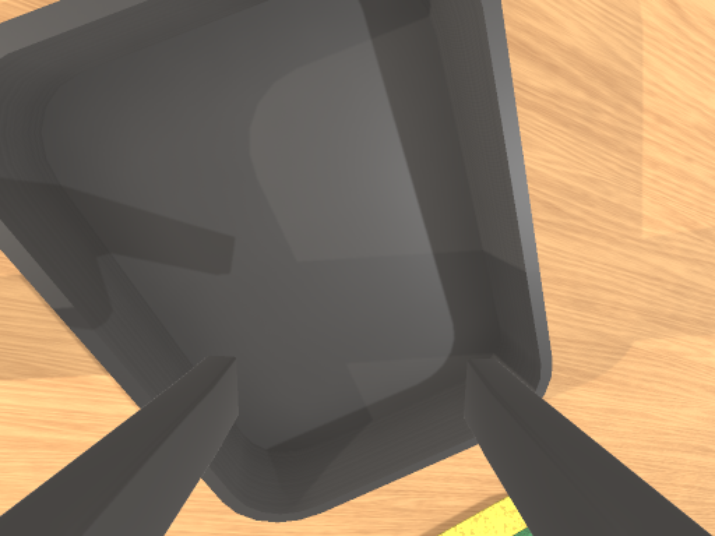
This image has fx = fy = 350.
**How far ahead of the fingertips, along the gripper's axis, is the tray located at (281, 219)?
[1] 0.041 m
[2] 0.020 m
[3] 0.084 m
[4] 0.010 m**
[3]

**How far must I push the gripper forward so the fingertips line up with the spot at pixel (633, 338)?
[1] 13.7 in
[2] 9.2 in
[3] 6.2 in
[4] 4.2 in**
[3]

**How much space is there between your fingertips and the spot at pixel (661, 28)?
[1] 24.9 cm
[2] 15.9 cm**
[1]

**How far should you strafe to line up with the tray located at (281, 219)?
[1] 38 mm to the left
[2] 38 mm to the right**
[1]

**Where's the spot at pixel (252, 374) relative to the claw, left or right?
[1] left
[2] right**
[1]

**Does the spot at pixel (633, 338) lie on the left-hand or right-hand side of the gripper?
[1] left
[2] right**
[2]

